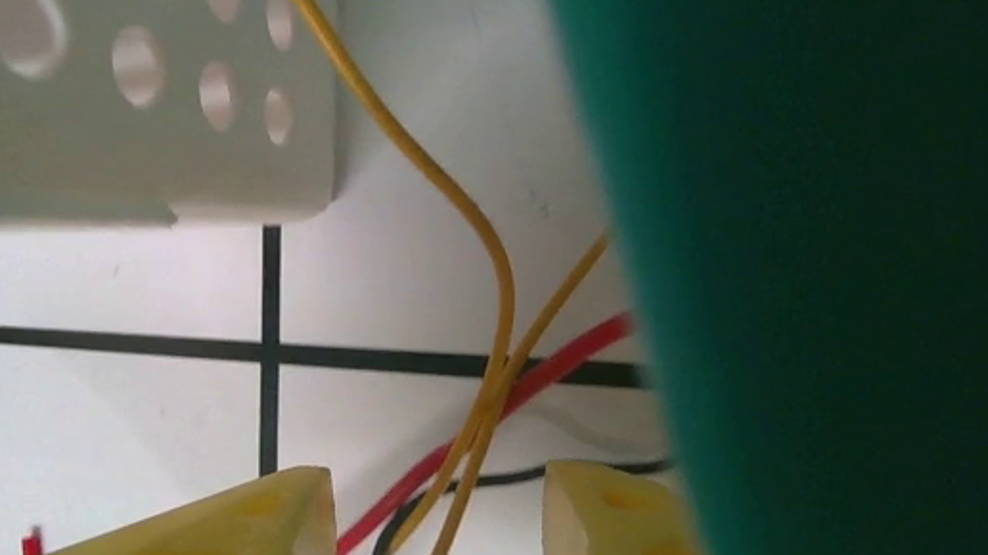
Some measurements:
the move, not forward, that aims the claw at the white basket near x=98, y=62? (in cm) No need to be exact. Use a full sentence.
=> Aiming the tool tip at the white basket without moving forward requires 3 centimetres left and 5 centimetres up.
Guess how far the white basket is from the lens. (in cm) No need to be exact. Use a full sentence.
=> The z-distance from the camera to the white basket is 8 centimetres.
